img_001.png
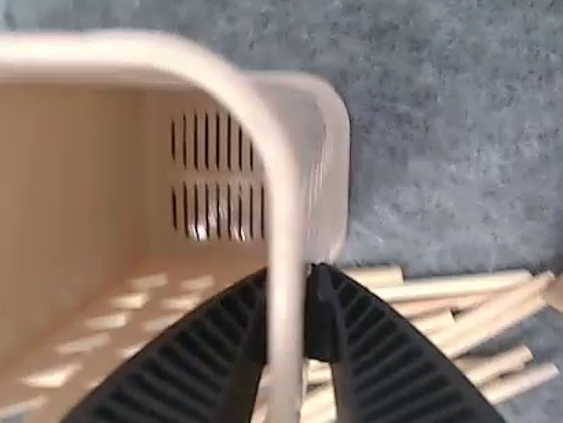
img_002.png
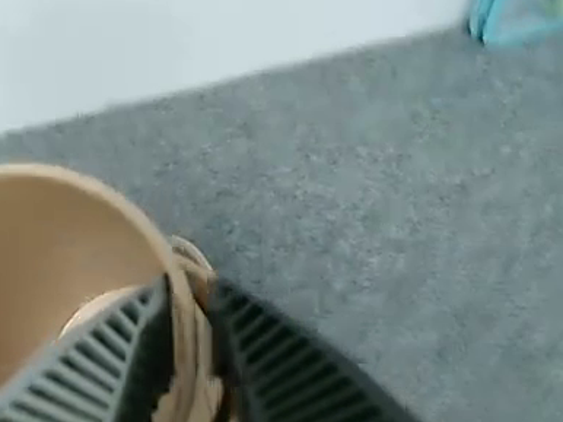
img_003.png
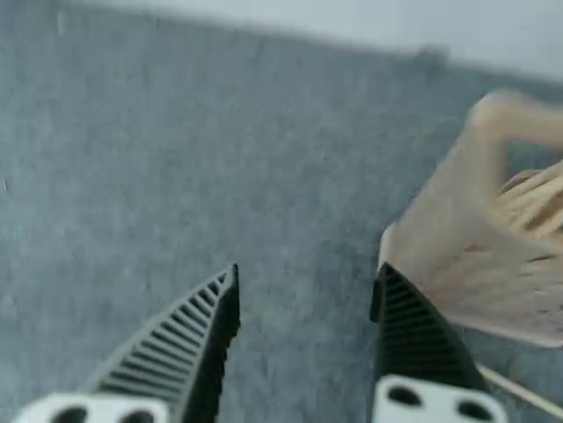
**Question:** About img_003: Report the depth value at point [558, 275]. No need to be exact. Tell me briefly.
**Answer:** Approximately 191 mm.

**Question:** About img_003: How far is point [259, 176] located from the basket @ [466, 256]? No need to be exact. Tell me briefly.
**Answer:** Just about 178 mm.

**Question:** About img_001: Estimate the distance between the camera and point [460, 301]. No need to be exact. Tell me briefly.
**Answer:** Somewhere near 199 mm.

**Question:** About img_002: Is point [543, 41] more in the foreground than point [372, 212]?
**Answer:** No

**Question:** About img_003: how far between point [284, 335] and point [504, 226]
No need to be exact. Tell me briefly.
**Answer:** Around 168 mm.

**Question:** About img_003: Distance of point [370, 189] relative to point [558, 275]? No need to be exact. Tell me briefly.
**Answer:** Estimated: 155 mm.

